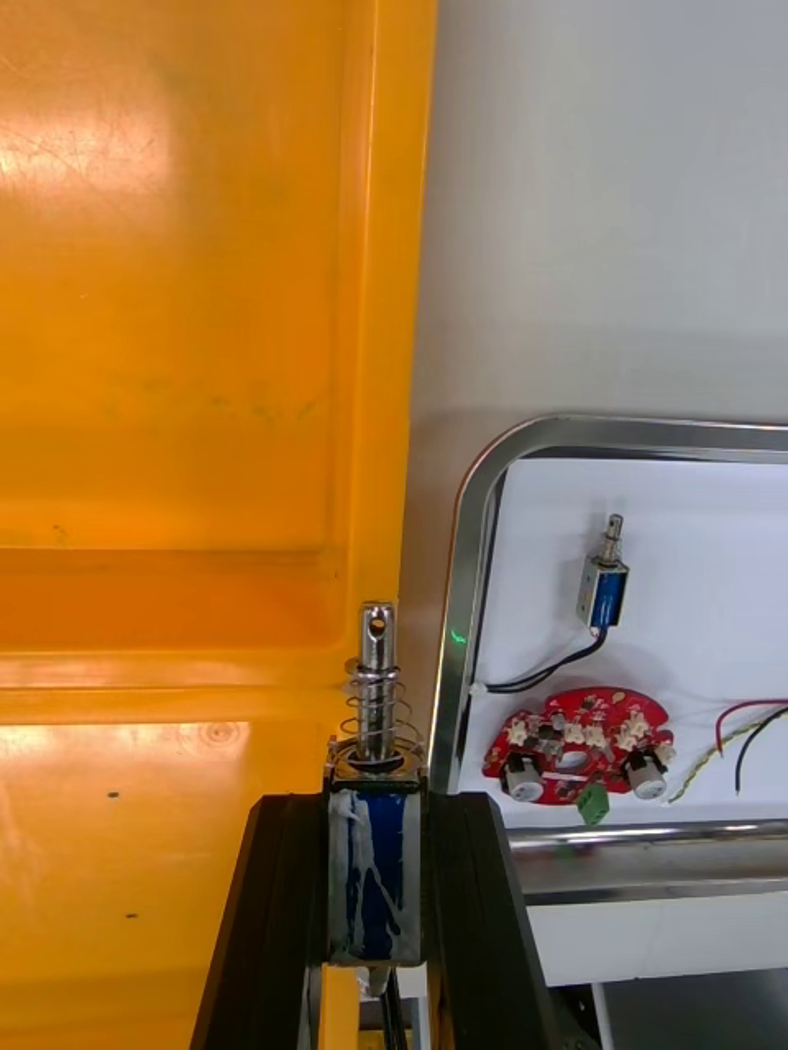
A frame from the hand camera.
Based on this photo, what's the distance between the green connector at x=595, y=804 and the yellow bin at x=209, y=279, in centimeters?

Roughly 30.8cm.

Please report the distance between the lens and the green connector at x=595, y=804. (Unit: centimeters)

It's 33.0cm away.

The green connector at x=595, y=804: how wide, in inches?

About 0.6in across.

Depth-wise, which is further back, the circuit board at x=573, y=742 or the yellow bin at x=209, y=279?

The circuit board.

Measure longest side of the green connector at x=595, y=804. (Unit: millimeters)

Estimated 23mm.

